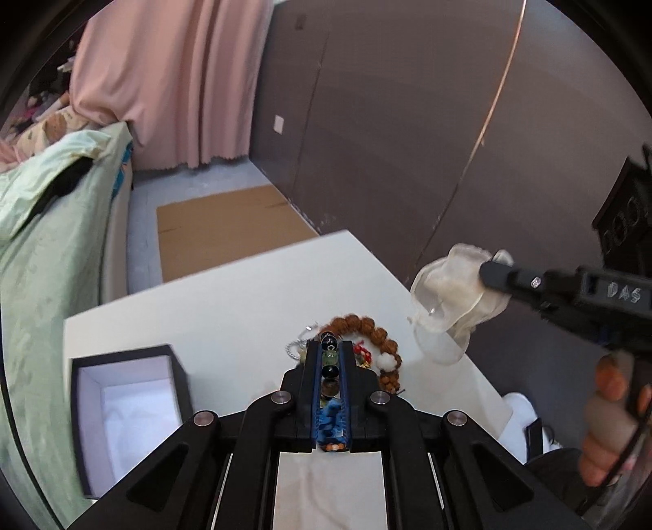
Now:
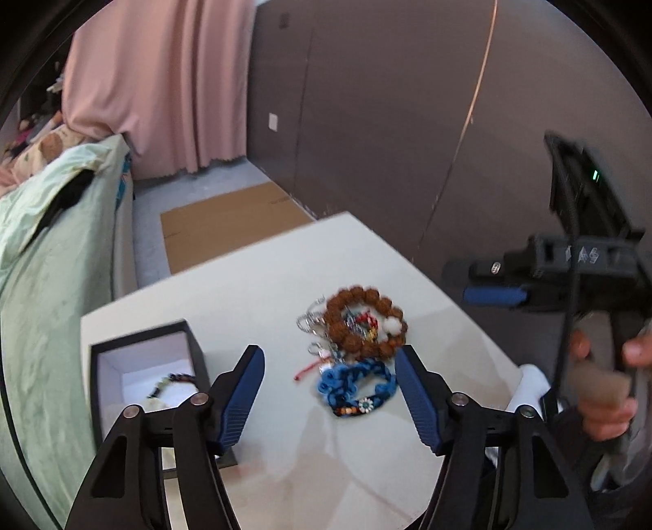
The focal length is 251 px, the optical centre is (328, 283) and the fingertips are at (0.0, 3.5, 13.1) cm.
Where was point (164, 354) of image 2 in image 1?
[147, 373]
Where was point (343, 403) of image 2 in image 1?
[330, 439]
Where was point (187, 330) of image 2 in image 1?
[170, 354]
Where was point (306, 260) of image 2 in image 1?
[301, 280]
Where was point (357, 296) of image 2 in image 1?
[352, 326]
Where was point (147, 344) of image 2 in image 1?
[129, 363]
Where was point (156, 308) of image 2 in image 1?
[142, 319]
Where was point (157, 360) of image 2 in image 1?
[140, 378]
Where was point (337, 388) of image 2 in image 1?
[325, 424]
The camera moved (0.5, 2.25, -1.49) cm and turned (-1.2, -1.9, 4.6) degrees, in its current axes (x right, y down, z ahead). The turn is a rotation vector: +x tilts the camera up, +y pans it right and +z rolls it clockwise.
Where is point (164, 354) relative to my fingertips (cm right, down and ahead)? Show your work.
In image 1: (147, 373)
Lens distortion: too large to triangulate
Depth: about 19.2 cm
Right of the camera: about -15.3 cm
Down from the camera: about 6.6 cm
Offset = (right, down, depth) - fingertips = (-15.3, 6.6, 19.2) - (0.0, 3.5, 13.1) = (-15.3, 3.1, 6.1) cm
Between the fingers? no
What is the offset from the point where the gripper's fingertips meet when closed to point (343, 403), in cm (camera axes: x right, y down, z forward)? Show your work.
In image 1: (330, 439)
Lens distortion: too large to triangulate
Depth: about 19.9 cm
Right of the camera: about 1.3 cm
Down from the camera: about 10.3 cm
Offset = (right, down, depth) - fingertips = (1.3, 10.3, 19.9) - (0.0, 3.5, 13.1) = (1.3, 6.8, 6.8) cm
Between the fingers? no
